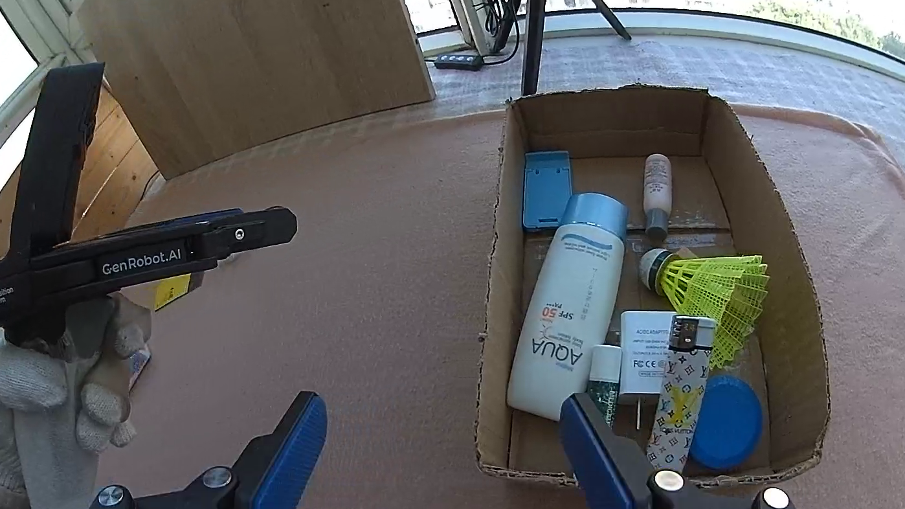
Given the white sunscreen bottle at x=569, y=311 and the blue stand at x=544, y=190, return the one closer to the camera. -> the white sunscreen bottle
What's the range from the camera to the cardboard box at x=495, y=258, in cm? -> around 20.6 cm
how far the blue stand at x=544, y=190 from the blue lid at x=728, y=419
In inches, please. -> around 8.0 in
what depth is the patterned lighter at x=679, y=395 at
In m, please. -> around 0.158 m
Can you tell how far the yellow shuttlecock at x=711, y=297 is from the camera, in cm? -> around 16.7 cm
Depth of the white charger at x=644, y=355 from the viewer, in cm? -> around 18.4 cm
